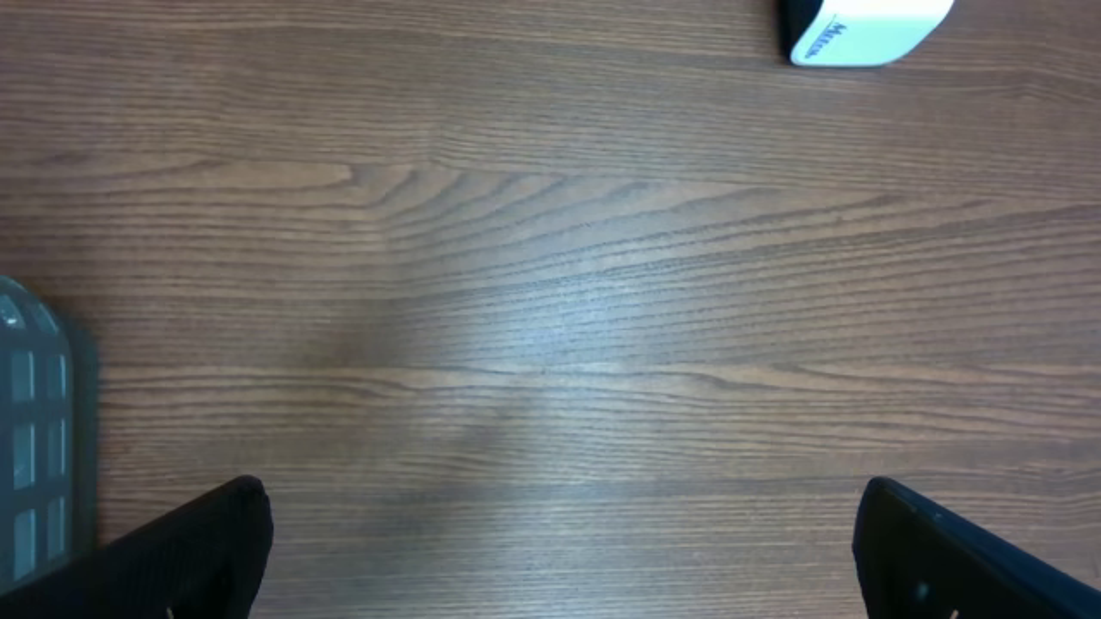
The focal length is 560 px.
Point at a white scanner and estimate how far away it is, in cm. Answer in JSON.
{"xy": [847, 33], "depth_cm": 35.5}
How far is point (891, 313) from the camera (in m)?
0.382
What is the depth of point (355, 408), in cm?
32.5
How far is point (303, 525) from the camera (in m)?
0.315
